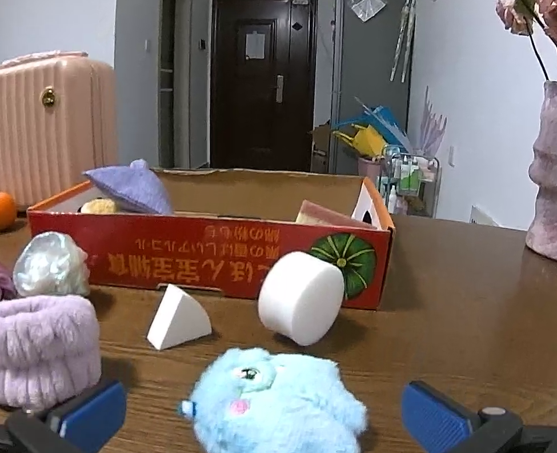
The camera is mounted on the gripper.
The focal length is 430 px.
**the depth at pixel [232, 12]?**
447.0 cm

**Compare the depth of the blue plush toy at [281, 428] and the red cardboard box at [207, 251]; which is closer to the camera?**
the blue plush toy

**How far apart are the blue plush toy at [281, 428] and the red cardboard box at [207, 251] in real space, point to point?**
19.6 cm

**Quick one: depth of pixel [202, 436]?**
17.6 cm

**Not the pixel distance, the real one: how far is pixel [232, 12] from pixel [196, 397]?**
501.5 cm

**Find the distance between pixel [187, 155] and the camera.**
423.0 cm

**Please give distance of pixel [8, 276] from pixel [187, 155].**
407.5 cm

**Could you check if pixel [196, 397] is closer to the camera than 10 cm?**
no

